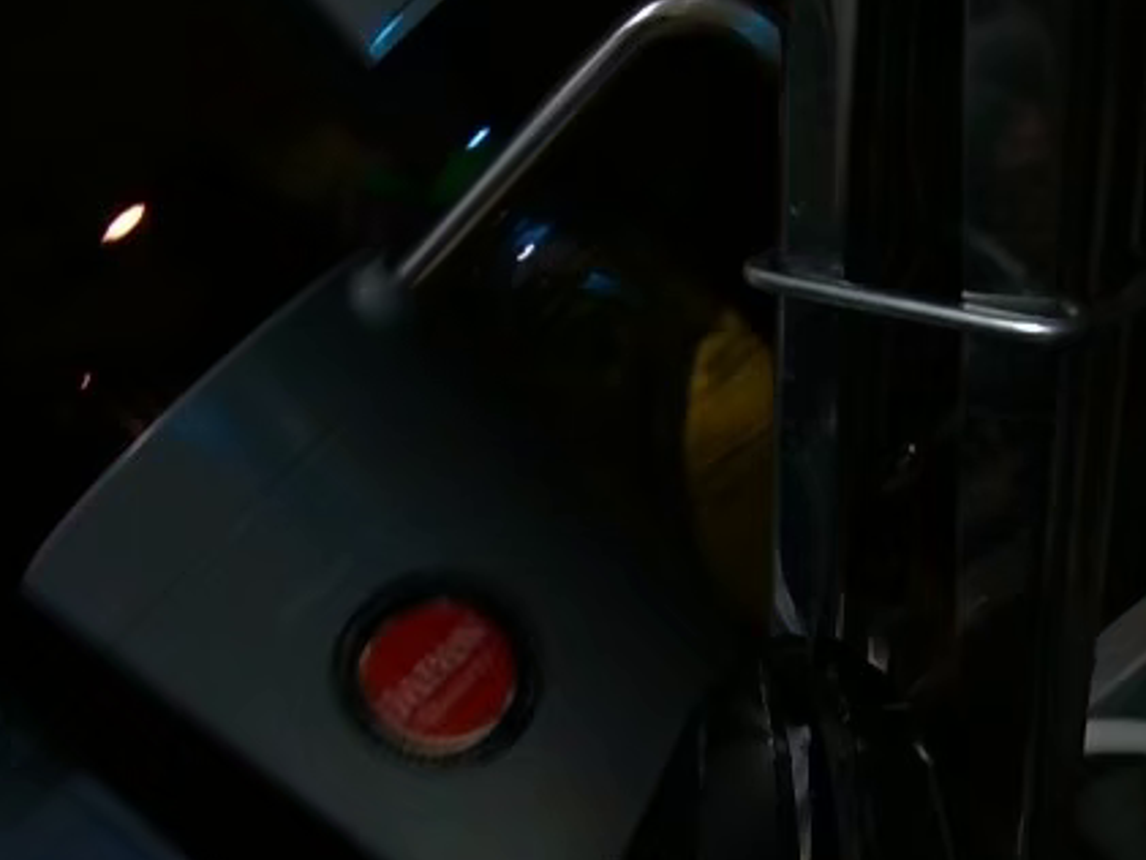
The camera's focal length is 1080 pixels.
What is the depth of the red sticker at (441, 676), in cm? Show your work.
True size: about 4.2 cm
Edge pixels: (369, 725), (509, 631)
Size in the image = sqrt((509 - 369)^2 + (725 - 631)^2) = 169 px
Depth = focal length * true size / size in the image = 1080 * 4.2 / 169 = 26.8 cm
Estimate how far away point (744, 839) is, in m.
0.077
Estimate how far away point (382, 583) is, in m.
0.262
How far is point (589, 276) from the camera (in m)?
0.393
